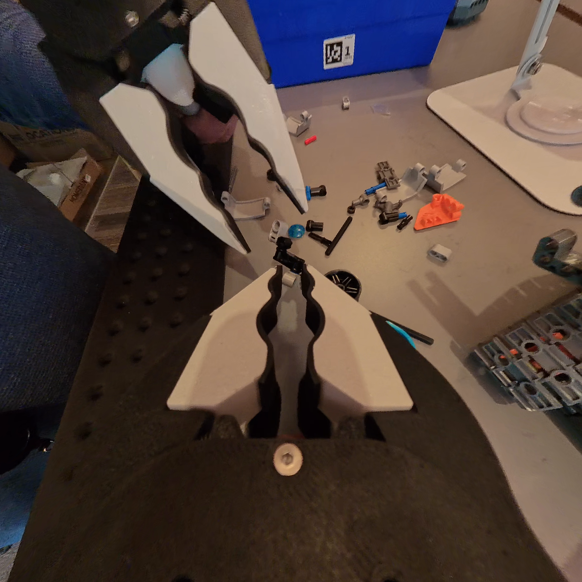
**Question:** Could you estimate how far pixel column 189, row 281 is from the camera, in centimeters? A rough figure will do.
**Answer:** The estimated depth of pixel column 189, row 281 from the camera is 19 cm.

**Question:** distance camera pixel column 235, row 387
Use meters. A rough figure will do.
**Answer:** The distance from the camera to pixel column 235, row 387 is 0.07 m.

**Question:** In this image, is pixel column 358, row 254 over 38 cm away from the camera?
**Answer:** No

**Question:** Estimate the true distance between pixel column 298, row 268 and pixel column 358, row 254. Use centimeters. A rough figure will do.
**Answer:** The actual distance between pixel column 298, row 268 and pixel column 358, row 254 is close to 8 cm.

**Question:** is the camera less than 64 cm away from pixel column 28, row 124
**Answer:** Yes

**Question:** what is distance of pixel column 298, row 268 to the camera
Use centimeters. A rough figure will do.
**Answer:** In this image, the depth of pixel column 298, row 268 is roughly 15 cm.

